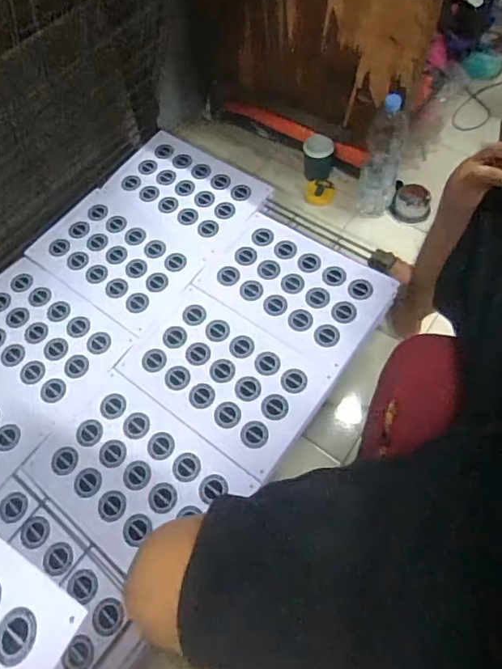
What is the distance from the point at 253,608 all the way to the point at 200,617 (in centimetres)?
4.5

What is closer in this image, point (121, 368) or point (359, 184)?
point (121, 368)

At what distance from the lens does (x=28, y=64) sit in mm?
843

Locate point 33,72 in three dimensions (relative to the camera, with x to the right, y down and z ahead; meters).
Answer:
(-0.400, -0.483, 0.862)

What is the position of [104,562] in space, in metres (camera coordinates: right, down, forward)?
(-0.217, 0.328, 0.756)

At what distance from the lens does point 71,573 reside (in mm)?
754

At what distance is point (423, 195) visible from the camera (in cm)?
126.3

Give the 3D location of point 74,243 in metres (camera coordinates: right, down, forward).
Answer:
(-0.367, -0.193, 1.011)

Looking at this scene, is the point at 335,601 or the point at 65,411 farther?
the point at 65,411

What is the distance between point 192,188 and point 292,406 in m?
0.526

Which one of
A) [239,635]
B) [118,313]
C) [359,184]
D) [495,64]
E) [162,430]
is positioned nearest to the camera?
[239,635]

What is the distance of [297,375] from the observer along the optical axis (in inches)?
33.96

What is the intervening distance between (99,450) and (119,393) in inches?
3.90

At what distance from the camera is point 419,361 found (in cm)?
62.8

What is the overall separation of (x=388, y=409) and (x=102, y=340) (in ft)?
1.774

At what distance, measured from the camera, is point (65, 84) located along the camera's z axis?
0.909m

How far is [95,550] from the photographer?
76.4cm

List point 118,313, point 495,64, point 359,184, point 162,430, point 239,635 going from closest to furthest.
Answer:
point 239,635
point 162,430
point 118,313
point 359,184
point 495,64

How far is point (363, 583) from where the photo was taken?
1.486 ft

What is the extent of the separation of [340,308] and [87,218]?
0.561m

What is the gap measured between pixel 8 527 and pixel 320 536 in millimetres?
544

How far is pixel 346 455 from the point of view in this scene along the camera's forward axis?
1.005 metres

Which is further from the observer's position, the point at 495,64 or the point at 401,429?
the point at 495,64
